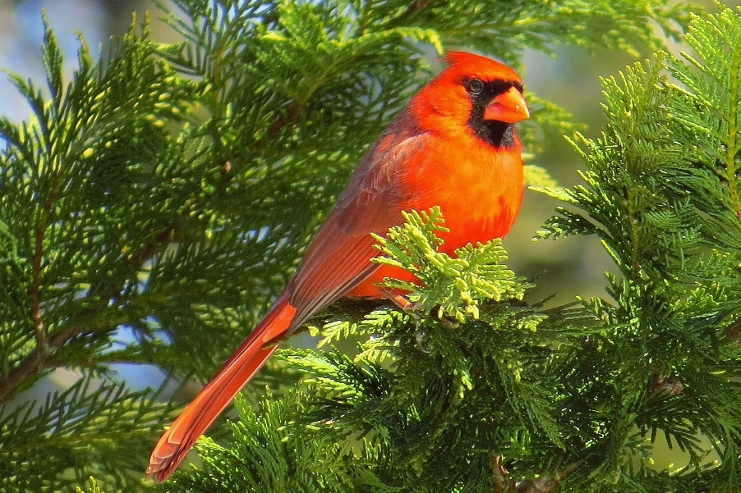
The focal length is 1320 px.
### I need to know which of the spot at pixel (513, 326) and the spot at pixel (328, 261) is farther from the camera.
the spot at pixel (328, 261)

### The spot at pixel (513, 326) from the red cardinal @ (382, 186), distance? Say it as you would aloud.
thirteen centimetres

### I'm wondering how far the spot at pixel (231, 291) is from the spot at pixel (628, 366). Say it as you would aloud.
eighteen centimetres

